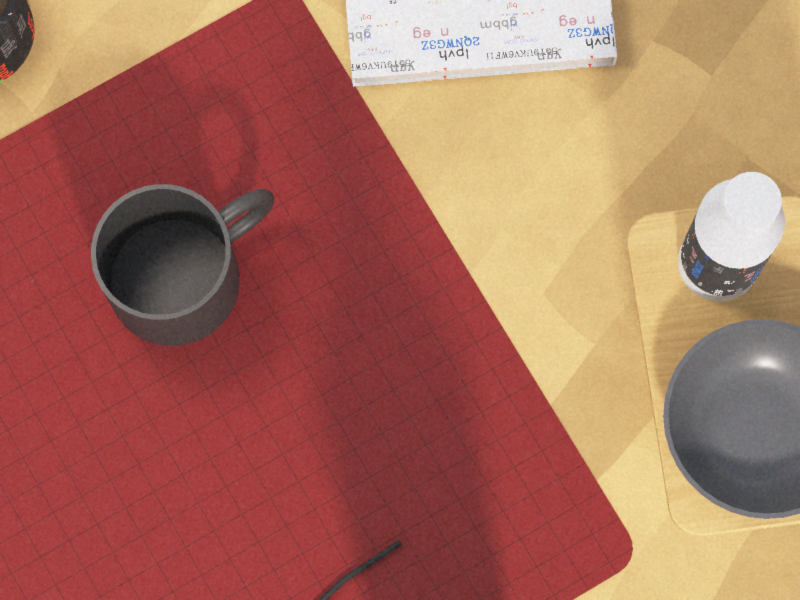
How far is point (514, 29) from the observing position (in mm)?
1467

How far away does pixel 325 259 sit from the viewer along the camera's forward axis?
57.12 inches

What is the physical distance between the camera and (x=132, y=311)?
1366mm

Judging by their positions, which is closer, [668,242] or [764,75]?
[668,242]

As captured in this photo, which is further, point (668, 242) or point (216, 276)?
point (216, 276)

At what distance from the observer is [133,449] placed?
142.4 centimetres

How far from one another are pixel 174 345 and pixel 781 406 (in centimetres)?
38.4

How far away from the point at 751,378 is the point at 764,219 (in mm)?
143

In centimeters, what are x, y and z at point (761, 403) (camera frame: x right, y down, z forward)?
(20.5, 5.9, 130.1)

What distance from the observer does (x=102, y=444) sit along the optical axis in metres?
1.425

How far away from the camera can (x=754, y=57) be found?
4.858 ft

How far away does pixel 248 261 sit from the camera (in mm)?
1451

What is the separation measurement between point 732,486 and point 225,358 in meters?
0.339

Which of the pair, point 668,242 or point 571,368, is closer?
point 668,242

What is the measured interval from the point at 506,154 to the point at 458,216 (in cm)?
5.1

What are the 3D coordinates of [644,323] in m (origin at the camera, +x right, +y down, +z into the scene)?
(0.140, 0.013, 1.316)

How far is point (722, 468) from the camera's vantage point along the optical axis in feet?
4.237

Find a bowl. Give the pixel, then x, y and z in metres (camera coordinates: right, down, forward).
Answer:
[740,418], at (0.192, 0.067, 1.299)
